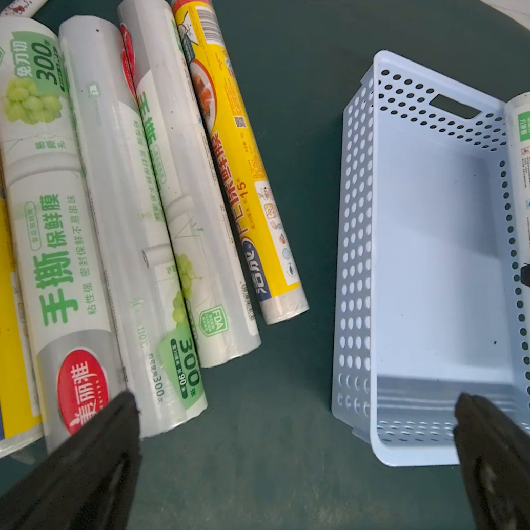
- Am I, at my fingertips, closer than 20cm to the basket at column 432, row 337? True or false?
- False
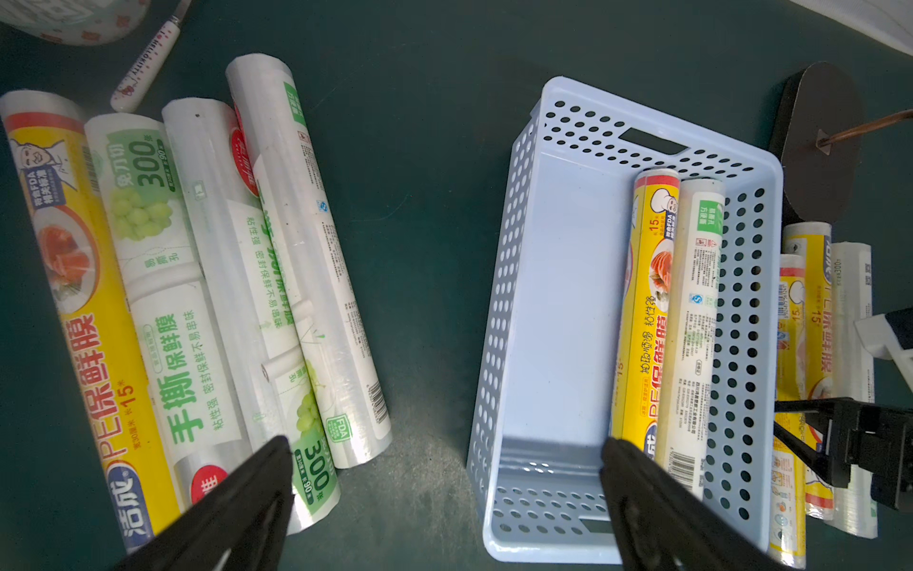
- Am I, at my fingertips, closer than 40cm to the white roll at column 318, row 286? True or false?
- True
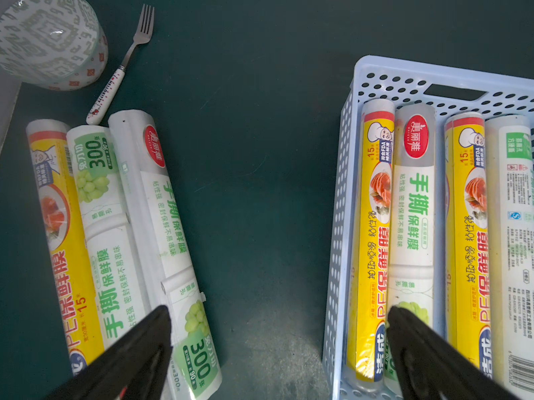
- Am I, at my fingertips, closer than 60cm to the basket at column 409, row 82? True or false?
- True
